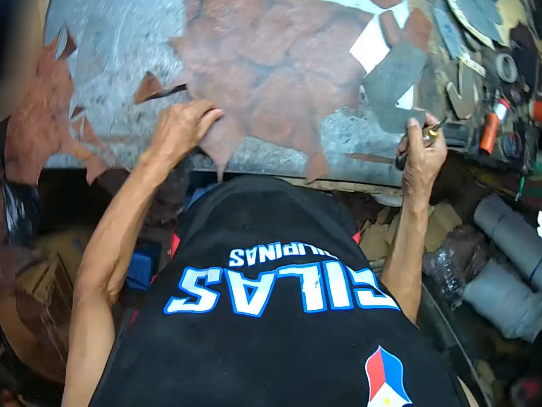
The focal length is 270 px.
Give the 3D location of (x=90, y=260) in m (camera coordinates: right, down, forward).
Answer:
(-0.248, 0.080, 0.312)

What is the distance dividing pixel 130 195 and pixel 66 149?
220 millimetres

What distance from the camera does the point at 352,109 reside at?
0.466 m

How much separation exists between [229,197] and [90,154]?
0.277 meters

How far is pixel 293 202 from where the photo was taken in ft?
1.292

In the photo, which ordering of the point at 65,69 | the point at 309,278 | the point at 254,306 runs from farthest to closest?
the point at 65,69
the point at 309,278
the point at 254,306

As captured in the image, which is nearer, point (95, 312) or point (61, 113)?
point (95, 312)

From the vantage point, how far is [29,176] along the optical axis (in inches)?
15.51

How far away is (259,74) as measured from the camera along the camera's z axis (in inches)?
16.79

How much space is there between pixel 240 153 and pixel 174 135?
13.2 centimetres

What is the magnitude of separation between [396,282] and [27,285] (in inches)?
45.34

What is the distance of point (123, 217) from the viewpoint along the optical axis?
1.099 feet

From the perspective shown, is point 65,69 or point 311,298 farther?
point 65,69

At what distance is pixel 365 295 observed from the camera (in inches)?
9.40

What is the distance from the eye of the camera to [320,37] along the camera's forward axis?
16.56 inches

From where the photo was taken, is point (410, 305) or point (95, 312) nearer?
point (95, 312)

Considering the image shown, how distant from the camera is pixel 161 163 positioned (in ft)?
1.191

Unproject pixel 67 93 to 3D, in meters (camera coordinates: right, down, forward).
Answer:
(-0.373, -0.211, 0.374)

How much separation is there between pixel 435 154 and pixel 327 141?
196mm

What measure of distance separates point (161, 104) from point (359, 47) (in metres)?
0.377

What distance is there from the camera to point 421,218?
0.376 m

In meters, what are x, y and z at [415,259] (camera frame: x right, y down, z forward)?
(0.234, 0.087, 0.388)

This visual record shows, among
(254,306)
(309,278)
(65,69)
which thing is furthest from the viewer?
(65,69)
